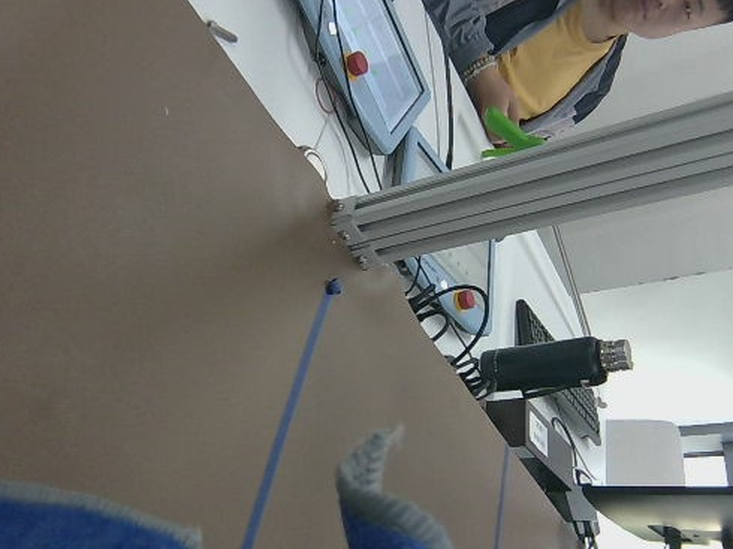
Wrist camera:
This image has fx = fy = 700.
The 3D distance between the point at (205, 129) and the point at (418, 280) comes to 47.6 cm.
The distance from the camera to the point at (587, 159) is 50.8 cm.
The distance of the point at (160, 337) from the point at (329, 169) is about 45.3 cm.
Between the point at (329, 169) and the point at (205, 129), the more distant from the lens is the point at (329, 169).
